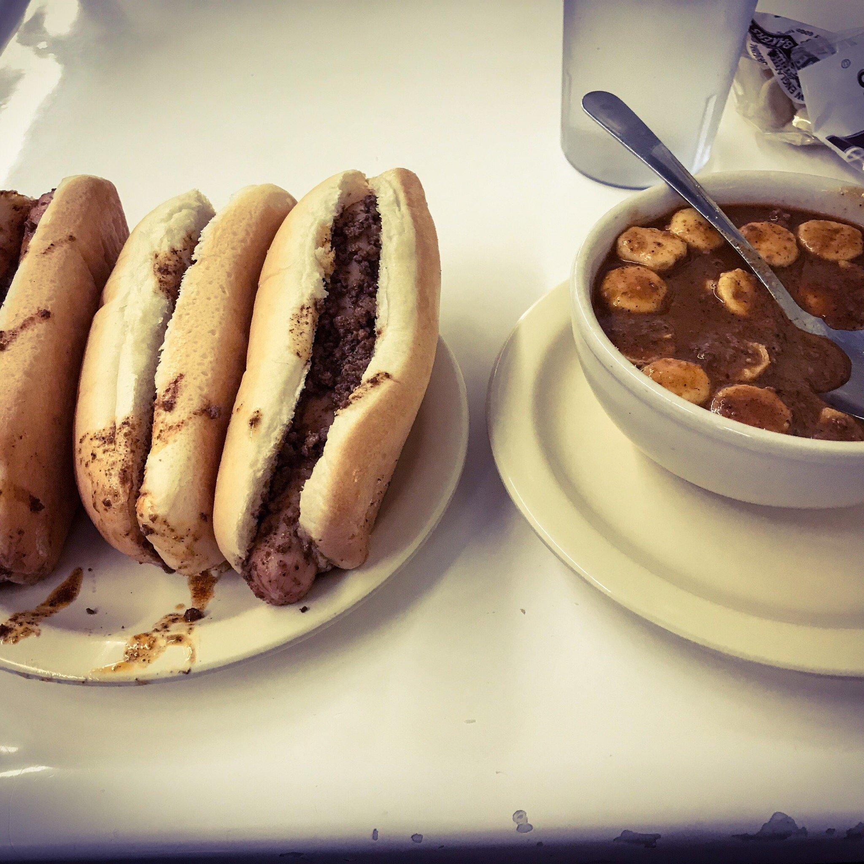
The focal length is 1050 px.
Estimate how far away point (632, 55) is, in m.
0.415
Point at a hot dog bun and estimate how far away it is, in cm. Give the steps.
Pixel: (290, 365)
Endpoints: (272, 600), (386, 172)
Size in pixels = sqrt((386 - 272)**2 + (600 - 172)**2) = 443 px
Physical size ~ 13.8 cm
Depth = focal length * physical size / size in pixels = 1050 * 13.8 / 443 = 32.7 cm
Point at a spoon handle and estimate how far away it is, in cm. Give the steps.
Pixel: (689, 192)
Endpoints: (592, 92), (824, 333)
Size in pixels = sqrt((824 - 592)**2 + (333 - 92)**2) = 335 px
Physical size ~ 10.9 cm
Depth = focal length * physical size / size in pixels = 1050 * 10.9 / 335 = 34.2 cm
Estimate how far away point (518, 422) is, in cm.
32.7
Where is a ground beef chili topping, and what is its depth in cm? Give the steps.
Pixel: (319, 395)
Endpoints: (264, 599), (371, 198)
Size in pixels = sqrt((371 - 264)**2 + (599 - 198)**2) = 415 px
Physical size ~ 13.4 cm
Depth = focal length * physical size / size in pixels = 1050 * 13.4 / 415 = 33.9 cm
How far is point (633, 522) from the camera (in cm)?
31.2
